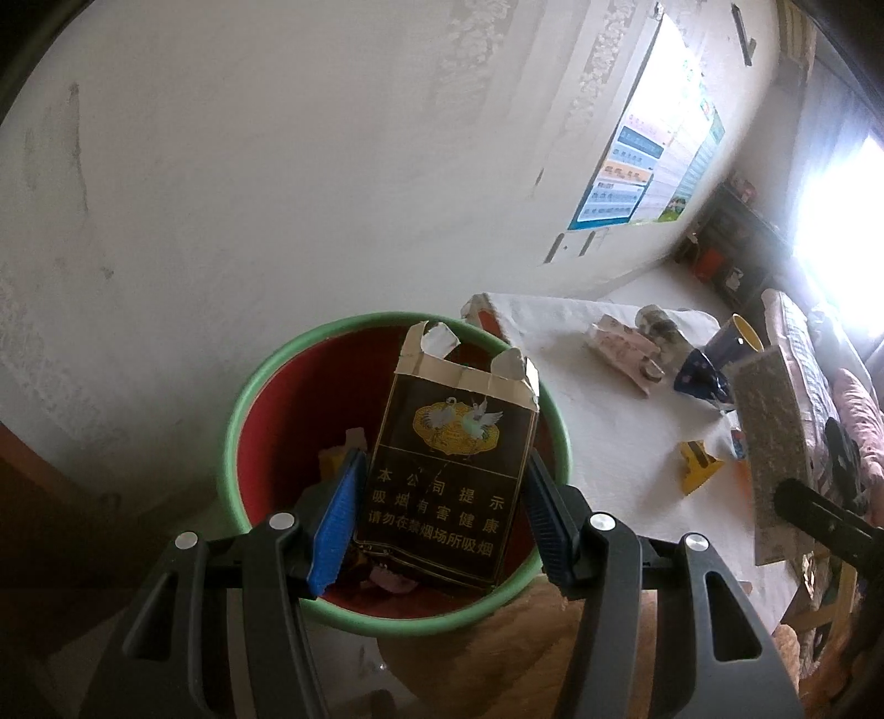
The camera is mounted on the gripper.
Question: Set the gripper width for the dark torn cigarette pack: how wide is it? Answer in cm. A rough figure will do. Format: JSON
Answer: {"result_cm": 5}

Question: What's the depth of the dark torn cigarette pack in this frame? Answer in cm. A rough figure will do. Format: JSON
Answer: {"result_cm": 10}

